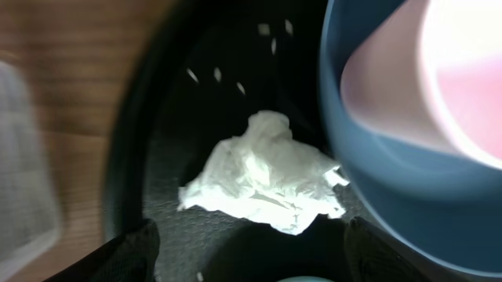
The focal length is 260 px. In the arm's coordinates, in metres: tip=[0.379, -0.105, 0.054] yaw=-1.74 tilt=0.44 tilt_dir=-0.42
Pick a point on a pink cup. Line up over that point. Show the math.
Pink cup: pixel (422, 74)
Spot straight below the gripper: (241, 201)
Offset right in the picture ≈ 0.049 m
Offset up in the picture ≈ 0.054 m
Picture right, in the arm's axes = (cos(yaw), sin(yaw)) = (cos(-1.74), sin(-1.74)) = (-0.168, -0.986)
Picture up, in the arm's axes = (-sin(yaw), cos(yaw)) = (0.986, -0.168)
Move = offset right × picture right + offset up × picture up = 0.049 × (-0.168, -0.986) + 0.054 × (0.986, -0.168) = (0.045, -0.057) m
New position = tip + move = (0.379, -0.105) + (0.045, -0.057) = (0.424, -0.162) m
Distance to move = √(0.045² + (-0.057)²) = 0.073 m
Lined up to begin with (within 0.02 m)? 0.073 ≥ 0.02, so no
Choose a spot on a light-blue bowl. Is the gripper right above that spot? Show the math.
Light-blue bowl: pixel (429, 192)
Spot straight below the gripper: (241, 201)
Offset right in the picture ≈ 0.125 m
Offset up in the picture ≈ -0.001 m
Picture right, in the arm's axes = (cos(yaw), sin(yaw)) = (cos(-1.74), sin(-1.74)) = (-0.168, -0.986)
Picture up, in the arm's axes = (-sin(yaw), cos(yaw)) = (0.986, -0.168)
Move = offset right × picture right + offset up × picture up = 0.125 × (-0.168, -0.986) + (-0.001) × (0.986, -0.168) = (-0.022, -0.123) m
New position = tip + move = (0.379, -0.105) + (-0.022, -0.123) = (0.357, -0.228) m
Distance to move = √((-0.022)² + (-0.123)²) = 0.125 m
Lined up (within 0.02 m)? 0.125 ≥ 0.02, so no
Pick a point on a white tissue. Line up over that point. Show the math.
White tissue: pixel (267, 179)
Spot straight below the gripper: (241, 201)
Offset right in the picture ≈ 0.014 m
Offset up in the picture ≈ 0.013 m
Picture right, in the arm's axes = (cos(yaw), sin(yaw)) = (cos(-1.74), sin(-1.74)) = (-0.168, -0.986)
Picture up, in the arm's axes = (-sin(yaw), cos(yaw)) = (0.986, -0.168)
Move = offset right × picture right + offset up × picture up = 0.014 × (-0.168, -0.986) + 0.013 × (0.986, -0.168) = (0.010, -0.016) m
New position = tip + move = (0.379, -0.105) + (0.010, -0.016) = (0.389, -0.121) m
Distance to move = √(0.010² + (-0.016)²) = 0.019 m
Lined up to begin with (within 0.02 m)? 0.019 < 0.02, so yes
